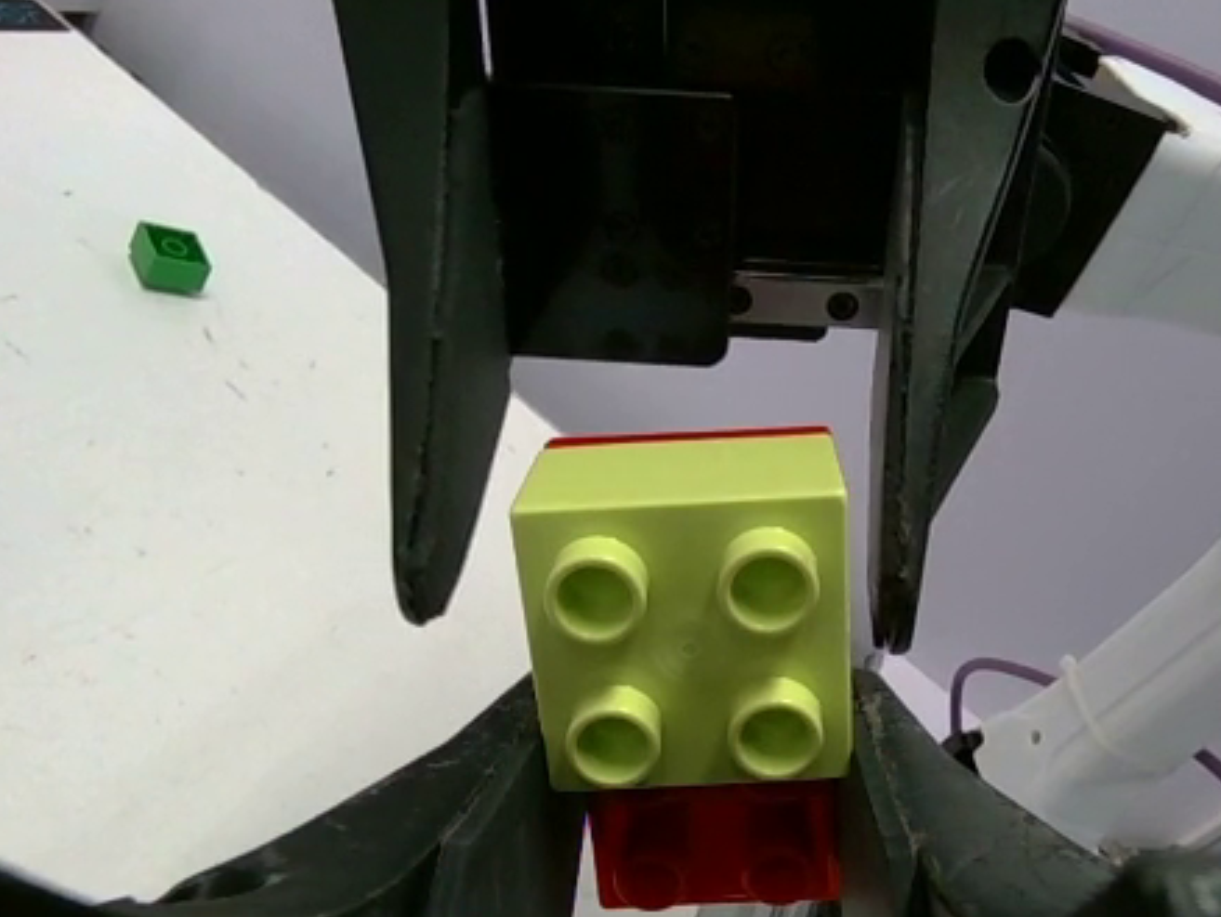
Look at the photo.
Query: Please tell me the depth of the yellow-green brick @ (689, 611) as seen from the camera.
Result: 10.5 cm
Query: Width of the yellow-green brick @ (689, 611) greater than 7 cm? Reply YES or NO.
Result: NO
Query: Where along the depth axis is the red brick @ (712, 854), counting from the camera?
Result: 12.6 cm
